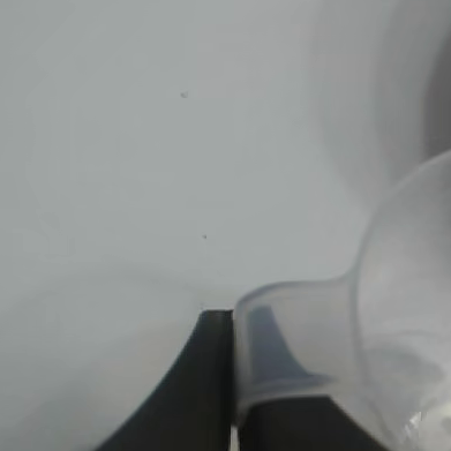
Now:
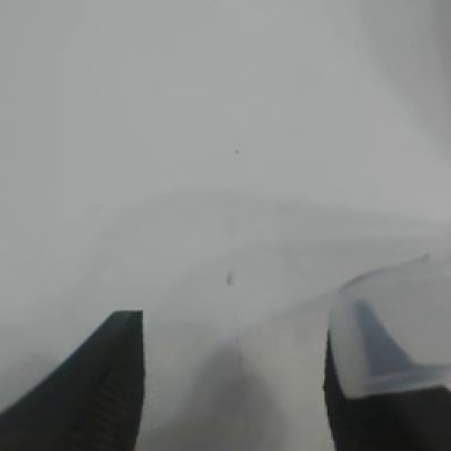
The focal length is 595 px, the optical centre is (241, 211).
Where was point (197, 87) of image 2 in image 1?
[178, 184]
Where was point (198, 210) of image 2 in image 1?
[180, 296]
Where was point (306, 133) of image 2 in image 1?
[274, 224]
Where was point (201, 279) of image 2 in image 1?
hidden
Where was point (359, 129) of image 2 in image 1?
[320, 220]
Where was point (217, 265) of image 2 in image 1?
hidden
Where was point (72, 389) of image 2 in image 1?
on the gripper
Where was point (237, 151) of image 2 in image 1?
[213, 242]
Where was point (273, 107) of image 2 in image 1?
[245, 201]
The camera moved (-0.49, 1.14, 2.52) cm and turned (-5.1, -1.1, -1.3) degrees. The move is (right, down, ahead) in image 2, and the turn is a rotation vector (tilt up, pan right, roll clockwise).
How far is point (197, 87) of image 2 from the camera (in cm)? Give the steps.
Match in image 1: (178, 184)
Lens distortion: small
Corrected for the turn = (178, 184) rotated by (5.1, 1.1, 1.3) degrees = (190, 129)
Shift in y = 129 − 87 = 42 px
Pixels from centre = 129 − 211 = -82 px
Depth = (focal length × move down − pixels from centre × move ahead) / shift = (595 × 1.14 − (-82) × 2.52) / 42 = (678.3 − (-206.64)) / 42 = 884.94 / 42 = 21.1 cm
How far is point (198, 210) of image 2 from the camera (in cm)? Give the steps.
Match in image 1: (180, 296)
Lens distortion: small
Corrected for the turn = (180, 296) rotated by (5.1, 1.1, 1.3) degrees = (191, 241)
Shift in y = 241 − 210 = 31 px
Pixels from centre = 241 − 211 = 30 px
Depth = (focal length × move down − pixels from centre × move ahead) / shift = (595 × 1.14 − 30 × 2.52) / 31 = (678.3 − 75.6) / 31 = 602.7 / 31 = 19.4 cm
